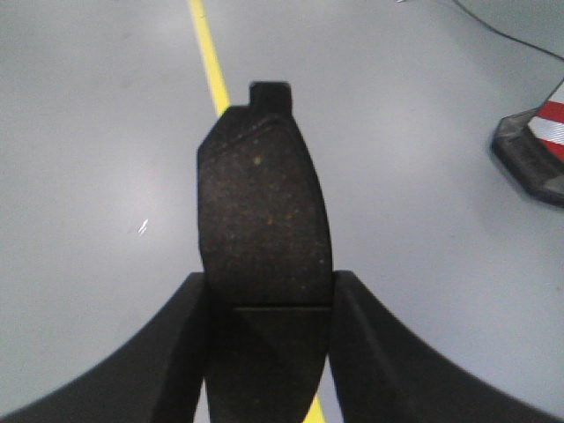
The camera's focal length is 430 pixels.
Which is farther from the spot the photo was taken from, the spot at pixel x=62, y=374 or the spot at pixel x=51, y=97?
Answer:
The spot at pixel x=51, y=97.
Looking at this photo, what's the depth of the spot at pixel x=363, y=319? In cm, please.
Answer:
About 9.7 cm.
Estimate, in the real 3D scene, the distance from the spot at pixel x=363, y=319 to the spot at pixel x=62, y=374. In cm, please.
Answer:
About 120.9 cm.
